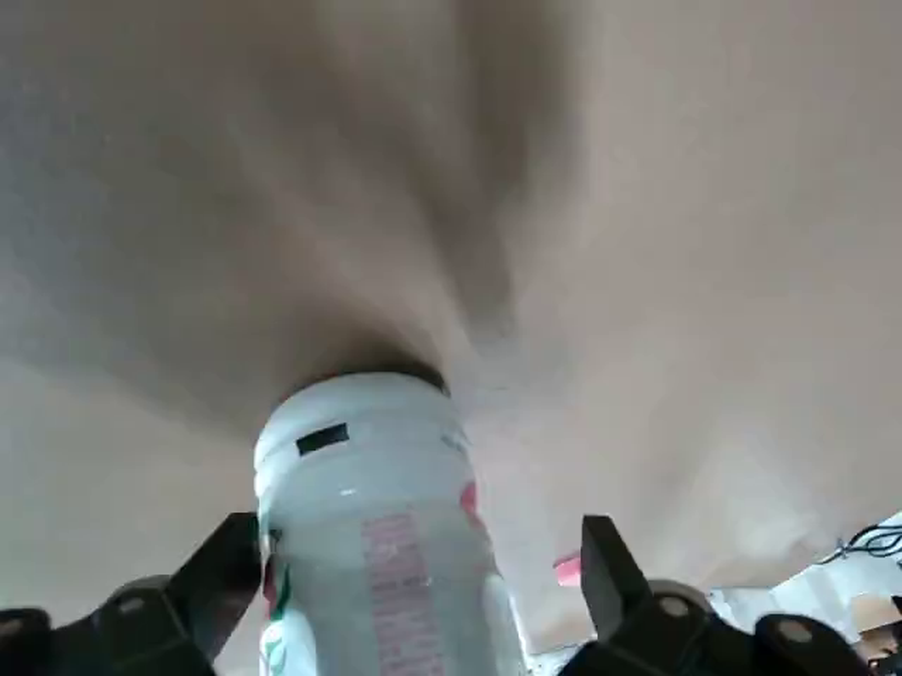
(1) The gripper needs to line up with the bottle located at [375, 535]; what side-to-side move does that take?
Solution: left: 0.9 cm
